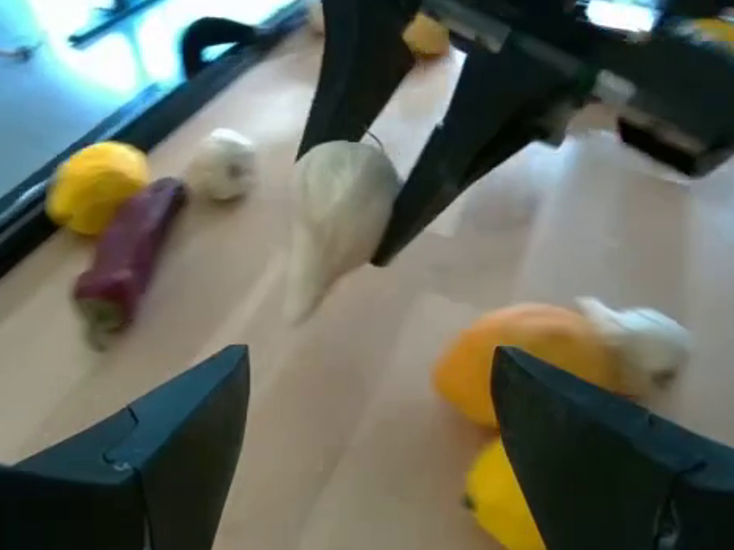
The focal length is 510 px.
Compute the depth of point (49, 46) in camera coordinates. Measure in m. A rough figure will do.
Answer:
Looks like 2.37 meters.
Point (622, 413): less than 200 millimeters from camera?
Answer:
yes
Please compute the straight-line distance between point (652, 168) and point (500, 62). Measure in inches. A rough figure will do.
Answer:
That's roughly 12 inches.
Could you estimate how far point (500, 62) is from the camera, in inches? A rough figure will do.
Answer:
It's about 6 inches away.
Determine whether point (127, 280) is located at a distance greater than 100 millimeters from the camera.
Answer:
yes
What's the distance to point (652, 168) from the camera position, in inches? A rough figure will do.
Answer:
15 inches.
